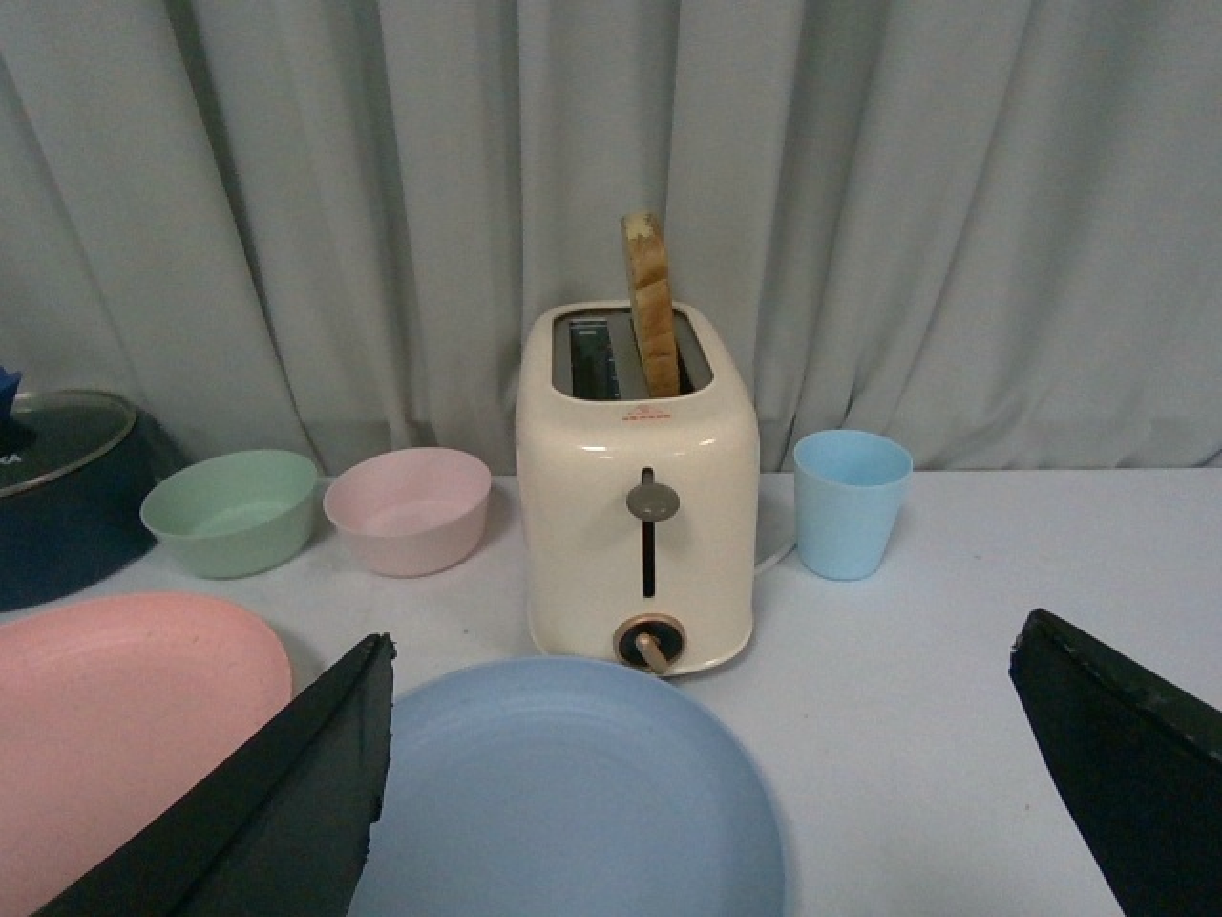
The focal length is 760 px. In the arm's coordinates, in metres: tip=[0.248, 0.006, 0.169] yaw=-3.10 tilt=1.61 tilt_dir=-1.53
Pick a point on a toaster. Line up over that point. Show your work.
Toaster: pixel (638, 486)
Going straight down, the gripper lands: below the image
Offset right in the image ~ 0.000 m
Offset up in the image ~ 0.230 m
Image right, in the arm's axes = (cos(yaw), sin(yaw)) = (cos(-3.10), sin(-3.10)) = (-0.999, -0.042)
Image up, in the arm's axes = (-sin(yaw), cos(yaw)) = (0.042, -0.999)
Move = offset right * image right + offset up * image up = 0.000 * (-0.999, -0.042) + 0.230 * (0.042, -0.999) = (0.010, -0.230) m
Target = tip + move = (0.248, 0.006) + (0.010, -0.230) = (0.258, -0.224) m
Length of the move = sqrt(0.010**2 + (-0.230)**2) = 0.230 m
Lined up to begin with (within 0.02 m)? 0.230 >= 0.02, so no
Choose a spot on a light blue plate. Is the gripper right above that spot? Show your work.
Light blue plate: pixel (558, 784)
Going straight down, the gripper lands: below the image
Offset right in the image ~ -0.043 m
Offset up in the image ~ 0.180 m
Image right, in the arm's axes = (cos(yaw), sin(yaw)) = (cos(-3.10), sin(-3.10)) = (-0.999, -0.042)
Image up, in the arm's axes = (-sin(yaw), cos(yaw)) = (0.042, -0.999)
Move = offset right * image right + offset up * image up = -0.043 * (-0.999, -0.042) + 0.180 * (0.042, -0.999) = (0.051, -0.178) m
Target = tip + move = (0.248, 0.006) + (0.051, -0.178) = (0.299, -0.172) m
Length of the move = sqrt(0.051**2 + (-0.178)**2) = 0.185 m
Lined up (within 0.02 m)? 0.185 >= 0.02, so no
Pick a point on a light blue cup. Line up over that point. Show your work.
Light blue cup: pixel (833, 533)
Going straight down, the gripper lands: below the image
Offset right in the image ~ 0.128 m
Offset up in the image ~ 0.342 m
Image right, in the arm's axes = (cos(yaw), sin(yaw)) = (cos(-3.10), sin(-3.10)) = (-0.999, -0.042)
Image up, in the arm's axes = (-sin(yaw), cos(yaw)) = (0.042, -0.999)
Move = offset right * image right + offset up * image up = 0.128 * (-0.999, -0.042) + 0.342 * (0.042, -0.999) = (-0.114, -0.347) m
Target = tip + move = (0.248, 0.006) + (-0.114, -0.347) = (0.134, -0.341) m
Length of the move = sqrt((-0.114)**2 + (-0.347)**2) = 0.365 m
Lined up to begin with (within 0.02 m)? 0.365 >= 0.02, so no
